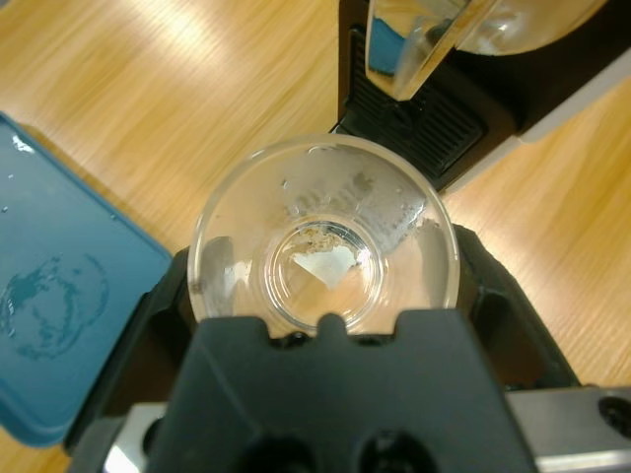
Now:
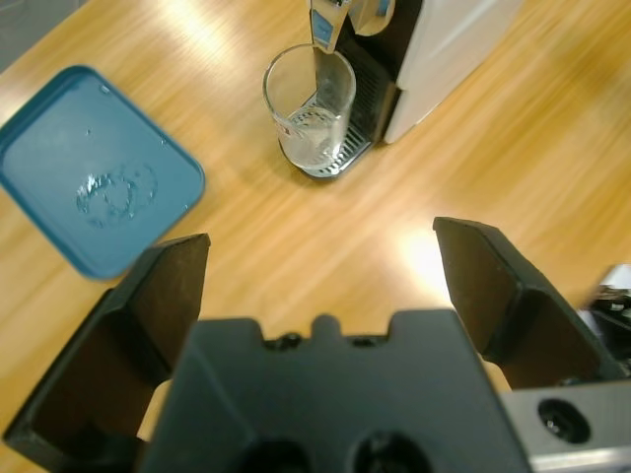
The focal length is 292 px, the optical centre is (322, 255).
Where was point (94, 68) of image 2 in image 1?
[6, 112]
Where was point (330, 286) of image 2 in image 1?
hidden
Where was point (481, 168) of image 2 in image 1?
[586, 217]
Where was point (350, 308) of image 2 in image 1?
hidden
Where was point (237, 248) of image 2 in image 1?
hidden
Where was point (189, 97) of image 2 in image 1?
[145, 142]
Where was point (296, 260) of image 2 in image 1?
hidden
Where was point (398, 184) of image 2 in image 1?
hidden
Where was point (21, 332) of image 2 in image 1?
out of view
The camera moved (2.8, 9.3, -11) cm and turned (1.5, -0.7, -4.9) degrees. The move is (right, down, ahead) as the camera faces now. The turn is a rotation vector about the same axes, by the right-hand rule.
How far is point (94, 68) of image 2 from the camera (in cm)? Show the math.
Same point in image 1: (6, 112)
Lens distortion: too large to triangulate
Depth by eye: about 33.3 cm
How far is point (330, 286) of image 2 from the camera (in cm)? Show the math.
Same point in image 1: hidden, so can't triangulate
Depth by eye: about 31.4 cm
